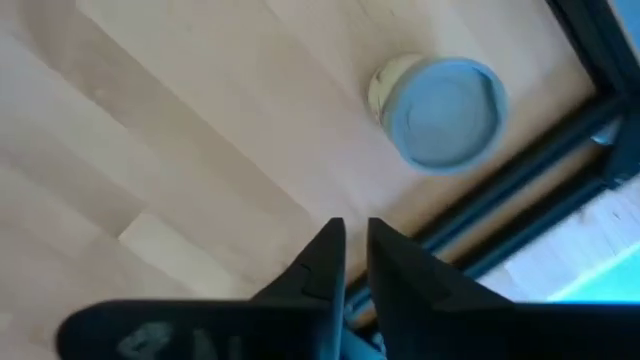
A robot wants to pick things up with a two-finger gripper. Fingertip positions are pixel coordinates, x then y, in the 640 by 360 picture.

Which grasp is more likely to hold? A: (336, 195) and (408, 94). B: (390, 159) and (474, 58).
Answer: B

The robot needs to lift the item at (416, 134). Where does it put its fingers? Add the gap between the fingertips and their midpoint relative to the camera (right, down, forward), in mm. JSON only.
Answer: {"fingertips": [[395, 167], [468, 45]], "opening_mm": 87, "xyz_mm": [71, -44, 208]}

